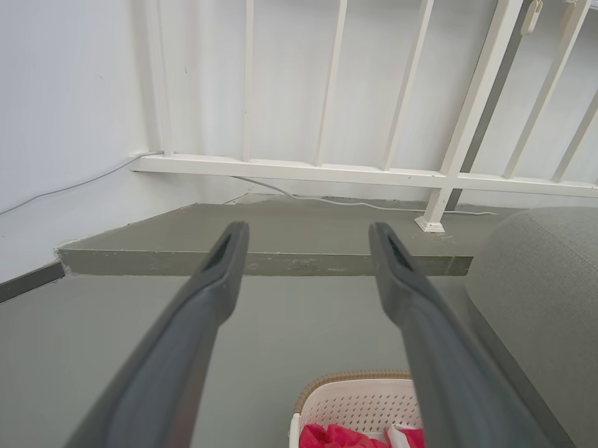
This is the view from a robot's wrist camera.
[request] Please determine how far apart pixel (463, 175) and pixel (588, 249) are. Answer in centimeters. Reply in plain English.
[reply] Around 45.3 centimeters, point to point.
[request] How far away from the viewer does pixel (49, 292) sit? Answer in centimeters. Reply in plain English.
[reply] 65.7 centimeters, roughly.
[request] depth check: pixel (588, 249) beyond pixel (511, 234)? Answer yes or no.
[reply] no
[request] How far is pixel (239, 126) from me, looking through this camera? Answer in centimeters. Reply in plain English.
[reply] It's about 93.0 centimeters away.
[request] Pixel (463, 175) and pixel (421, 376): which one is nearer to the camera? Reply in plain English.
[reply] The closer one is pixel (421, 376).
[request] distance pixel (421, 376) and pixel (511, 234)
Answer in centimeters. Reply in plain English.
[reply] About 63.2 centimeters, straight-line.
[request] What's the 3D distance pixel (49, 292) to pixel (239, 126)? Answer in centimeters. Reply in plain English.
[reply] About 64.5 centimeters apart.
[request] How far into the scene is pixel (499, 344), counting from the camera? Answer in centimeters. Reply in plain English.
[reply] 57.0 centimeters from the camera.
